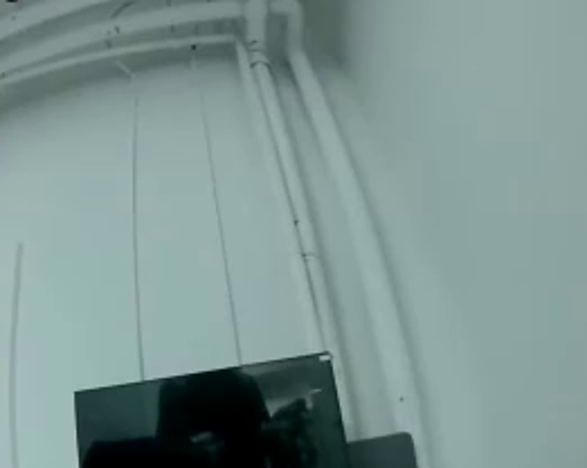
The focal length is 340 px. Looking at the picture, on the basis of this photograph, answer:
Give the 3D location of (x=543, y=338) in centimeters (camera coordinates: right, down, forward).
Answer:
(56.4, 19.0, 66.6)

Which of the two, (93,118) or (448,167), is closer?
(448,167)

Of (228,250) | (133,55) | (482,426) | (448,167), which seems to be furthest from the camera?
(133,55)

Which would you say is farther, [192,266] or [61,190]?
[61,190]

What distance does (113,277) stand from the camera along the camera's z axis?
1043 millimetres

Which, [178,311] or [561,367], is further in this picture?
[178,311]

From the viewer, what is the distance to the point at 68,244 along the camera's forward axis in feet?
3.615

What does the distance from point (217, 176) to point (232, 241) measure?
28.9 centimetres

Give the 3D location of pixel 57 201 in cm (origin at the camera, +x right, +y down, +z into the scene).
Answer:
(-90.0, -18.3, 120.0)

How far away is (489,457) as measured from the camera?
2.535 ft

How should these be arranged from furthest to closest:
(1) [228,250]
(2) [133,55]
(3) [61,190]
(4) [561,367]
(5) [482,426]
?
1. (2) [133,55]
2. (3) [61,190]
3. (1) [228,250]
4. (5) [482,426]
5. (4) [561,367]

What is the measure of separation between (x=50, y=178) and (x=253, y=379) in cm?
121.5

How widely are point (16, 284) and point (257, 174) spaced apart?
962 mm

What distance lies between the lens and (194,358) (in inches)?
36.29

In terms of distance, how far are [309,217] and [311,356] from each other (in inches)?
21.27

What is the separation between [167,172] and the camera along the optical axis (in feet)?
4.226

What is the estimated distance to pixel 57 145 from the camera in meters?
1.364

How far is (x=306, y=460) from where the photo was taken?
0.593m

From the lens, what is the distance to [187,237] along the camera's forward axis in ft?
3.746

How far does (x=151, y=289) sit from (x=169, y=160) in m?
0.539

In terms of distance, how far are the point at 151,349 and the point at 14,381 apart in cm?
50.0

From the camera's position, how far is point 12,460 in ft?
2.187

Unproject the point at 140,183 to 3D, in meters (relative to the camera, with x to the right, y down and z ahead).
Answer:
(-0.561, -0.213, 1.255)
